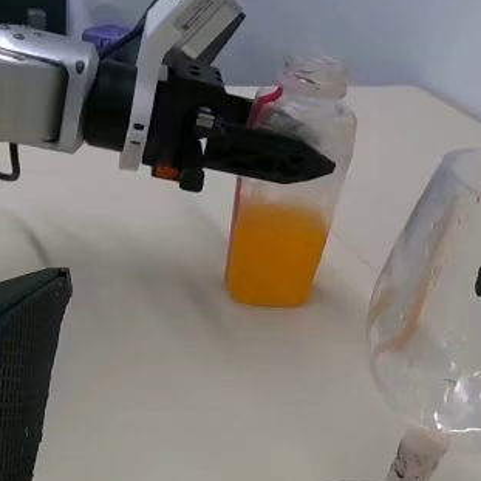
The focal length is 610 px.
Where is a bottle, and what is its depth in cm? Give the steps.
Location: (280, 221)
Opposite edges: (268, 305), (316, 57)
Size in the image = sqrt((316 - 268)^2 + (305 - 57)^2) = 253 px
Real size ≈ 15.0 cm
Depth = focal length * real size / size in the image = 610 * 15.0 / 253 = 36.2 cm
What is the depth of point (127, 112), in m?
0.318
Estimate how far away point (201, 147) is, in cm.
32.8
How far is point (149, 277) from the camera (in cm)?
39.2
